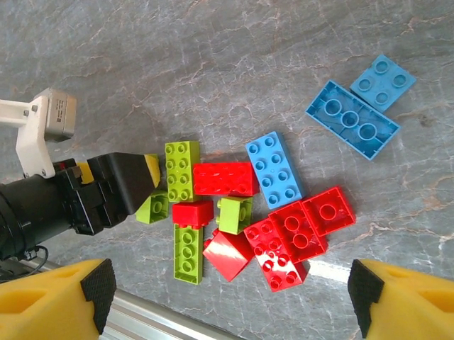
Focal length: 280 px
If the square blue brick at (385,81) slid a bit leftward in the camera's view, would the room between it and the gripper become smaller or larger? smaller
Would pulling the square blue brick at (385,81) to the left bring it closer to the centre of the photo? yes
